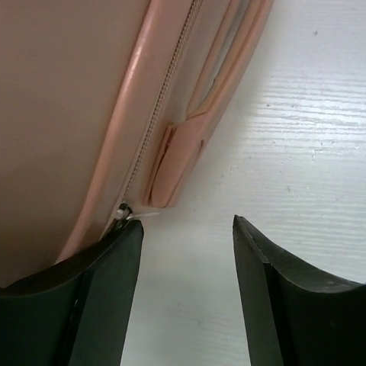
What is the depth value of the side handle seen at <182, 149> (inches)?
6.2 inches
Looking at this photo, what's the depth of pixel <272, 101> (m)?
0.225 meters
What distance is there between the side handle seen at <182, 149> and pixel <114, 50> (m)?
0.066 meters
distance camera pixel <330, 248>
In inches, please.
8.2 inches
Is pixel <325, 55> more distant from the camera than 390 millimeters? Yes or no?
No
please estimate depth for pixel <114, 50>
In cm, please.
10.0 centimeters
